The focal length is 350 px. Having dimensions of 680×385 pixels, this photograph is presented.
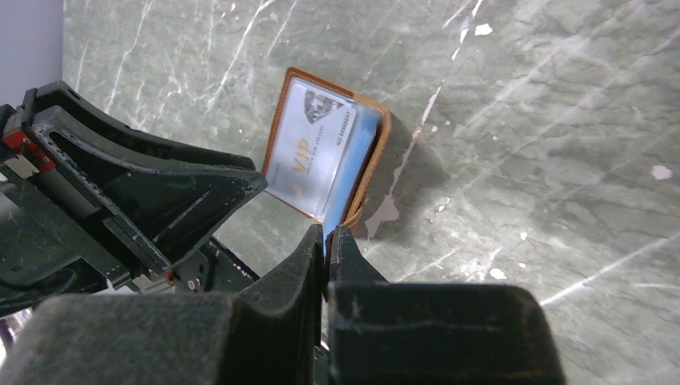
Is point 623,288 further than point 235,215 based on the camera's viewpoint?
No

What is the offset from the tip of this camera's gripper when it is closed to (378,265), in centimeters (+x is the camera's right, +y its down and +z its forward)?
(2.9, 3.6, 10.6)

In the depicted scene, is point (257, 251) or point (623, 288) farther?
point (257, 251)

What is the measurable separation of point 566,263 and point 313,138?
6.27 inches

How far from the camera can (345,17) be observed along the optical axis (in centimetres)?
23.6

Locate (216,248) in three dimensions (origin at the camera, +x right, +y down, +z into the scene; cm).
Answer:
(-13.3, 5.9, 35.5)

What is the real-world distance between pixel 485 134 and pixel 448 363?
0.19 meters

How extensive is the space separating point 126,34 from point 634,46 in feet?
1.47

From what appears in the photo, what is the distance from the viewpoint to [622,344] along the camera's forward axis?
7.17 inches

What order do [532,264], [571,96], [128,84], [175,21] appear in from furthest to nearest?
[128,84] → [175,21] → [532,264] → [571,96]

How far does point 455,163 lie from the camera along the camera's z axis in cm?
21.3

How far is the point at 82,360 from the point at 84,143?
162 millimetres

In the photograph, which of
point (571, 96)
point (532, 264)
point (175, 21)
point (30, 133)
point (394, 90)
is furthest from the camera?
point (175, 21)

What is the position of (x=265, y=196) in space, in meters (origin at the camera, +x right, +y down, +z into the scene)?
(-0.071, 0.005, 0.306)

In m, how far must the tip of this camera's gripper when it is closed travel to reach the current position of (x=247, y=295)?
0.07

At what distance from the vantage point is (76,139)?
0.15 m

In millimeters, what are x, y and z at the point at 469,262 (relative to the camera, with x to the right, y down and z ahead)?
(78, 45, 219)

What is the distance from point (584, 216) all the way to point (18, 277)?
0.937 ft

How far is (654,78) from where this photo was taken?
15.8cm

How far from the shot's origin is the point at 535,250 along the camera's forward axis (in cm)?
19.7

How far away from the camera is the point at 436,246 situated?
0.750ft

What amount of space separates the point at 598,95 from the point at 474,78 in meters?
0.06

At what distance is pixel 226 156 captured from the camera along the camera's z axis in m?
0.23

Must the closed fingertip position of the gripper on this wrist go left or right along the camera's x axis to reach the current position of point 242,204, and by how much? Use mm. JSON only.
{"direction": "left", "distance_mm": 63}

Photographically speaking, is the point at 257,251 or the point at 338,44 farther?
the point at 257,251

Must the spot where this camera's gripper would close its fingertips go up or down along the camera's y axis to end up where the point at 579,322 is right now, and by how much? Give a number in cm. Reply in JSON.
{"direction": "down", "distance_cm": 5.5}

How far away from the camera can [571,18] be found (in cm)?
17.1
